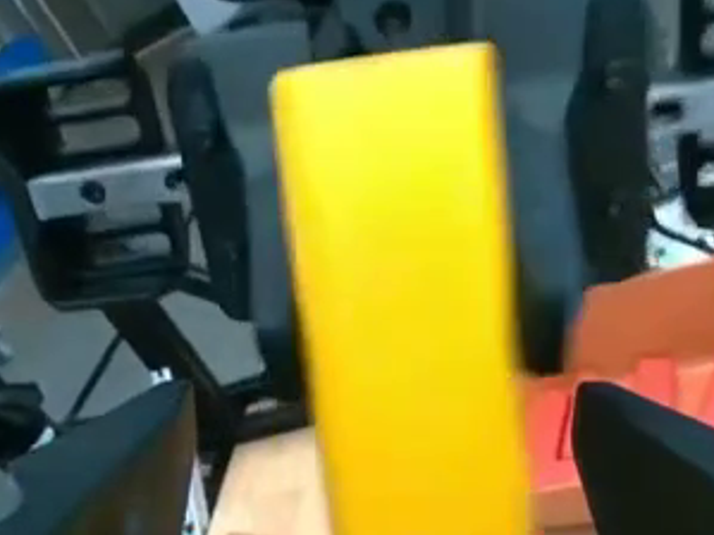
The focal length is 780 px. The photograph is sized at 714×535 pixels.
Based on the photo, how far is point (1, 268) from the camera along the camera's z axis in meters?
3.968

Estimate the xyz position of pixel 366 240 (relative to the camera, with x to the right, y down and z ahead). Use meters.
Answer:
(0.001, -0.003, 0.085)

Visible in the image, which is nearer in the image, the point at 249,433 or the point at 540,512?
the point at 540,512

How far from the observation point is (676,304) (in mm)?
509

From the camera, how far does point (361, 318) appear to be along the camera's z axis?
0.086 meters

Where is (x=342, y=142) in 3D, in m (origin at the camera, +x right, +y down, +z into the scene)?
(-0.002, -0.014, 0.085)

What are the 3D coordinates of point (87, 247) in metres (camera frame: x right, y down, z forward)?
(-0.064, -0.005, 0.179)

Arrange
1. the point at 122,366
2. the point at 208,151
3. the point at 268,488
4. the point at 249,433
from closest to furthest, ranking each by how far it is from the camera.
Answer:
1. the point at 208,151
2. the point at 268,488
3. the point at 249,433
4. the point at 122,366

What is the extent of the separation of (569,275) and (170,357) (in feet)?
1.972

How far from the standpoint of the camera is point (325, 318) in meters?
0.086

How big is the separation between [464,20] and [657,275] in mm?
409

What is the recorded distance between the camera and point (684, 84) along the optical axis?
154mm

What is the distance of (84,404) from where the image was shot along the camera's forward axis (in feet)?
9.592

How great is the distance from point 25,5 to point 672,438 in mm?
5108

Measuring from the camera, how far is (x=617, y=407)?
95mm

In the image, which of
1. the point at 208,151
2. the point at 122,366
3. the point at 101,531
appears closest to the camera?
the point at 101,531

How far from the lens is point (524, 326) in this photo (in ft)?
0.299

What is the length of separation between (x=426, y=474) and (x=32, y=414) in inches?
31.23

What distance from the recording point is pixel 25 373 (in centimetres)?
342.7

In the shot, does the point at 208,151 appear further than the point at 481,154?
Yes

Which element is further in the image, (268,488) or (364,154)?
(268,488)

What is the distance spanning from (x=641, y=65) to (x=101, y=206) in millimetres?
112
